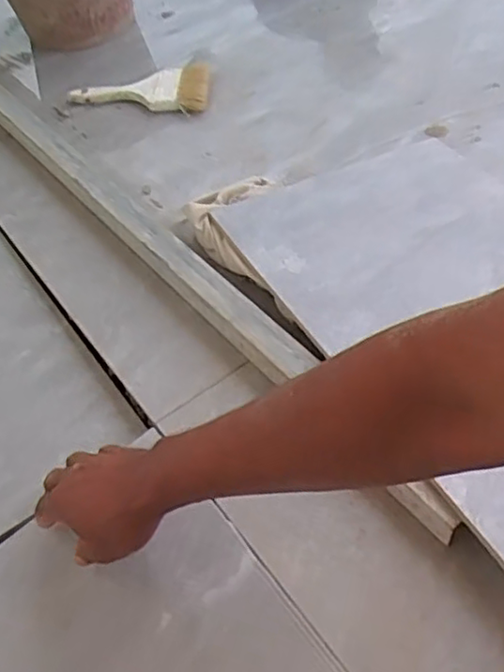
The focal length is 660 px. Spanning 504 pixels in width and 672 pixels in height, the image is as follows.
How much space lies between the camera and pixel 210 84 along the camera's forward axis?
39.99 inches

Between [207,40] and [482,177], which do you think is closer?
[482,177]

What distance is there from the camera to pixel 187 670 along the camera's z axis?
50.6 centimetres

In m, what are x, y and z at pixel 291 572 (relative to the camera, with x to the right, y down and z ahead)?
(0.032, 0.188, 0.539)

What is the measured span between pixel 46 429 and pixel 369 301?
13.68 inches

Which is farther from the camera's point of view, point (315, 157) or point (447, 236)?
point (315, 157)

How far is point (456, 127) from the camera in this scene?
0.90 m

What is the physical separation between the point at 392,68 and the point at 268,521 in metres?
0.77

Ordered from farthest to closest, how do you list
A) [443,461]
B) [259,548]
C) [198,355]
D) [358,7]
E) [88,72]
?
[358,7] > [88,72] > [198,355] > [259,548] > [443,461]

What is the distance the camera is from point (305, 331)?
64.6cm

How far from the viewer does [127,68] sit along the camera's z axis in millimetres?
1082

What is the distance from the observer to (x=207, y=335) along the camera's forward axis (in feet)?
2.33

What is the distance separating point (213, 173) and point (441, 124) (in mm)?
335

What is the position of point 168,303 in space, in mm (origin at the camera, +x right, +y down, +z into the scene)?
(-94, -37, 746)

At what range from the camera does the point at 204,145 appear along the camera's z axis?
93.8 cm

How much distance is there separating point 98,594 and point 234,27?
98.0cm

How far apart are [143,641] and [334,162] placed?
61.8cm

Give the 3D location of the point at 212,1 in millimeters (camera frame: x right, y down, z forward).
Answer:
(-76, -645, 1238)

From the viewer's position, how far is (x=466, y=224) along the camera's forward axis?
742 mm

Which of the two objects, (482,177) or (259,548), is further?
(482,177)

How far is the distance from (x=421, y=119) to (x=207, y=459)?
2.300 feet

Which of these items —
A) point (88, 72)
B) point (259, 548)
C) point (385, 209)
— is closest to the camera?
point (259, 548)

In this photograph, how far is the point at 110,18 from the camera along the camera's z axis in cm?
115.2
